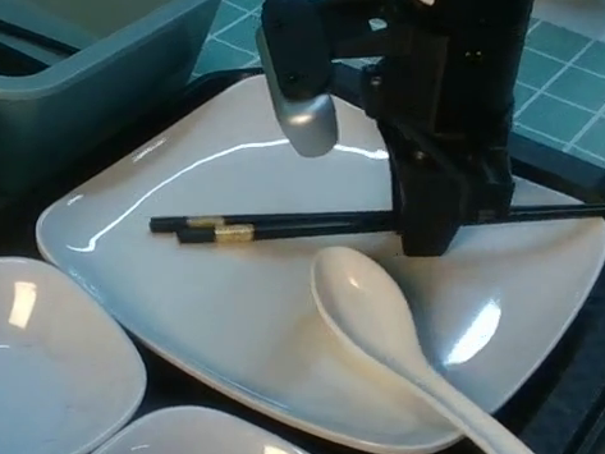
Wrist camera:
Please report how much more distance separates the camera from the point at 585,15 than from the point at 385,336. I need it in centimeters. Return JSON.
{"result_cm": 34.1}
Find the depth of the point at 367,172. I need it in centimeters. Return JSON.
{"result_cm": 67.3}
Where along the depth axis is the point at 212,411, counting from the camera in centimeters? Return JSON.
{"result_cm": 47.8}
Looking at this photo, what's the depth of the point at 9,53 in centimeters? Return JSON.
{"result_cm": 71.5}
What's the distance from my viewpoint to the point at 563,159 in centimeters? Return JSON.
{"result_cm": 68.6}
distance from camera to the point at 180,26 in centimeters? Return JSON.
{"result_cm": 65.8}
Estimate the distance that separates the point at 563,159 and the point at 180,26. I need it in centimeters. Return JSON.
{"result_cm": 23.1}
